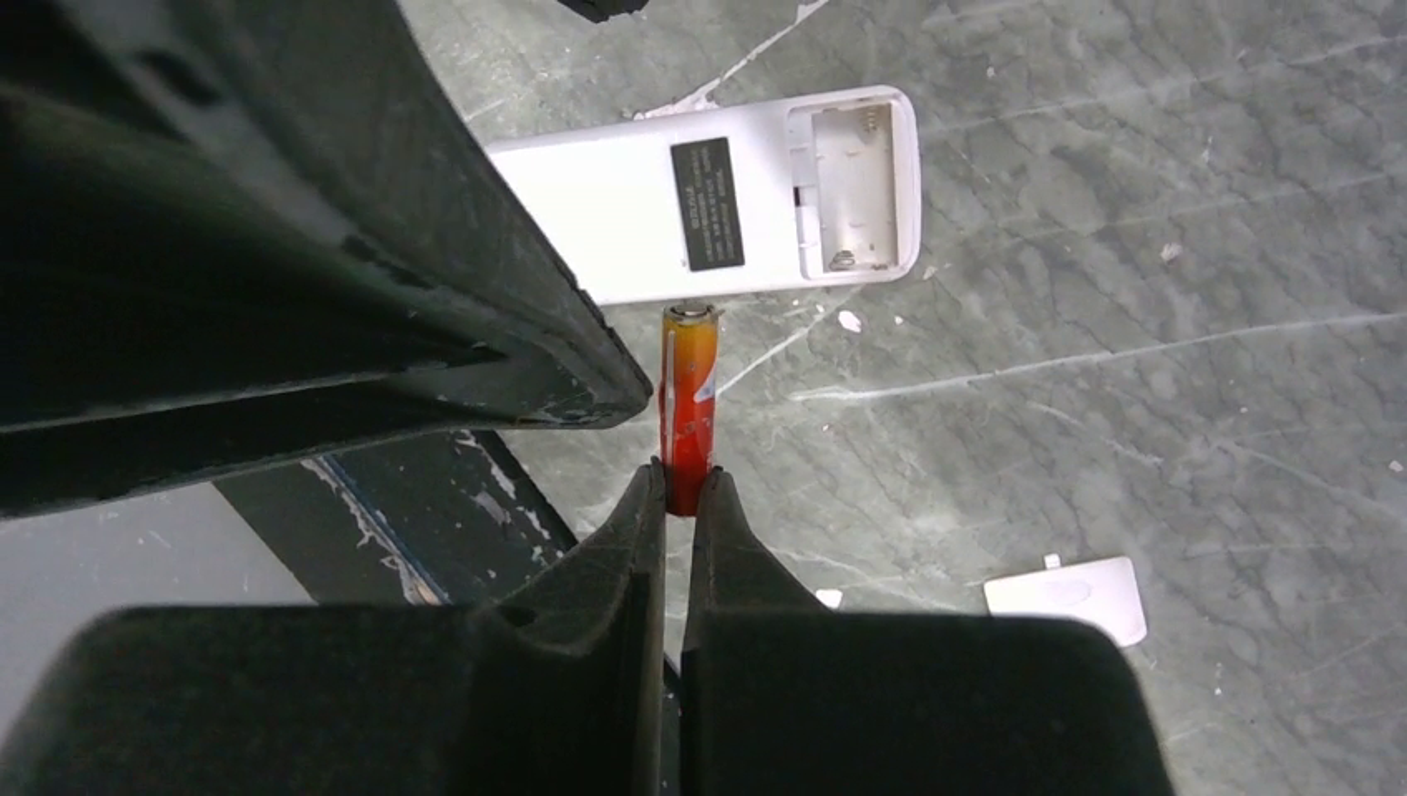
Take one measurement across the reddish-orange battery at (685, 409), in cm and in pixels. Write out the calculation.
True size: about 1.0 cm
Edge pixels: (658, 408), (715, 411)
Apparent size = sqrt((715 - 658)^2 + (411 - 408)^2) = 57 px
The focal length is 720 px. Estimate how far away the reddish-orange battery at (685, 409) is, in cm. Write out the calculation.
Depth = focal length * true size / apparent size = 720 * 1.0 / 57 = 12.6 cm
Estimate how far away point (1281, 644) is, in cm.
24.5
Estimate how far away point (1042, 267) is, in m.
0.22
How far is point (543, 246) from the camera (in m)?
0.07
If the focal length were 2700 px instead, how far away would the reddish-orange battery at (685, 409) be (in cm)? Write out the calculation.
Depth = focal length * true size / apparent size = 2700 * 1.0 / 57 = 47.4 cm
